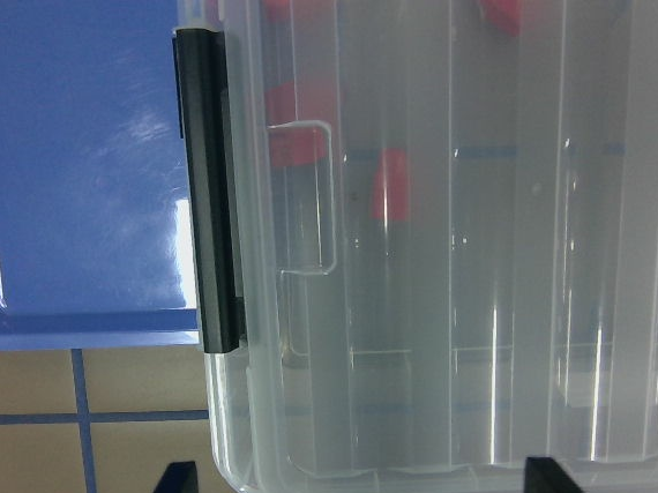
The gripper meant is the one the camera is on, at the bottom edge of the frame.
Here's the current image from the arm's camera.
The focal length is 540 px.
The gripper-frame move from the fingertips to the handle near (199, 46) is 0.074 m left, 0.164 m up and 0.136 m forward.
